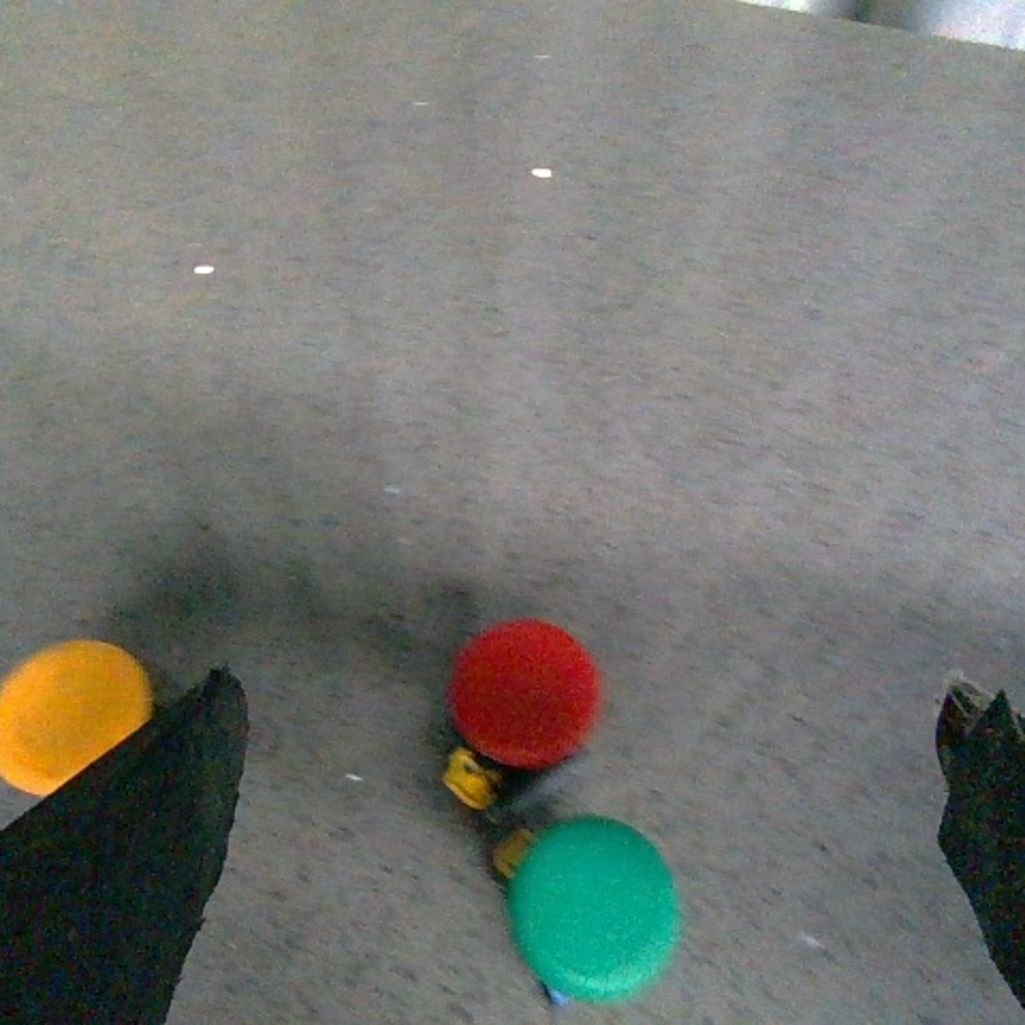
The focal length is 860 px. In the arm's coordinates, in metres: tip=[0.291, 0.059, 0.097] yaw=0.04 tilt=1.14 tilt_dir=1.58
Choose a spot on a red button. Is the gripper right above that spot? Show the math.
Red button: at (524, 695)
Spot straight below the gripper: (515, 879)
Offset right in the picture ≈ 0.003 m
Offset up in the picture ≈ 0.045 m
Picture right, in the arm's axes = (cos(yaw), sin(yaw)) = (cos(0.04), sin(0.04)) = (0.999, 0.040)
Picture up, in the arm's axes = (-sin(yaw), cos(yaw)) = (-0.040, 0.999)
Move = offset right × picture right + offset up × picture up = 0.003 × (0.999, 0.040) + 0.045 × (-0.040, 0.999) = (0.001, 0.045) m
Target = tip + move = (0.291, 0.059) + (0.001, 0.045) = (0.292, 0.104) m
Length of the move = √(0.001² + 0.045²) = 0.045 m
Lined up (within 0.02 m)? 0.045 ≥ 0.02, so no
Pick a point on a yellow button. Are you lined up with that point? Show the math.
Yellow button: at (77, 695)
Spot straight below the gripper: (515, 879)
Offset right in the picture ≈ -0.109 m
Offset up in the picture ≈ 0.047 m
Picture right, in the arm's axes = (cos(yaw), sin(yaw)) = (cos(0.04), sin(0.04)) = (0.999, 0.040)
Picture up, in the arm's axes = (-sin(yaw), cos(yaw)) = (-0.040, 0.999)
Move = offset right × picture right + offset up × picture up = -0.109 × (0.999, 0.040) + 0.047 × (-0.040, 0.999) = (-0.111, 0.043) m
Target = tip + move = (0.291, 0.059) + (-0.111, 0.043) = (0.180, 0.102) m
Length of the move = √((-0.111)² + 0.043²) = 0.119 m
Lined up (within 0.02 m)? 0.119 ≥ 0.02, so no
